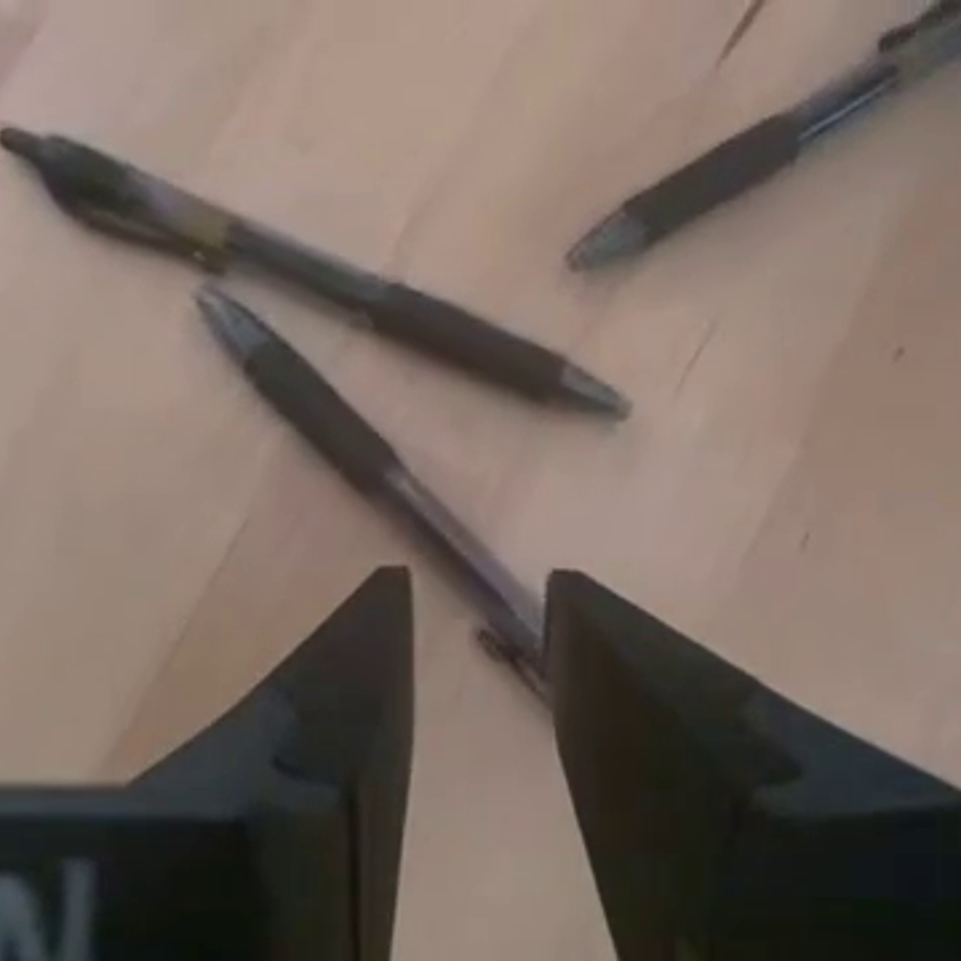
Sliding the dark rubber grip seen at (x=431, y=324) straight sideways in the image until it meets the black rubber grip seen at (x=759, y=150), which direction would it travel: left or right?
Right.
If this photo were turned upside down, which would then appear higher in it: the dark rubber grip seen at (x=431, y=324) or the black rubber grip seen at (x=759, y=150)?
The dark rubber grip.
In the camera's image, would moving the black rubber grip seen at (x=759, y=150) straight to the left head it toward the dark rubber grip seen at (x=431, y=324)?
Yes.
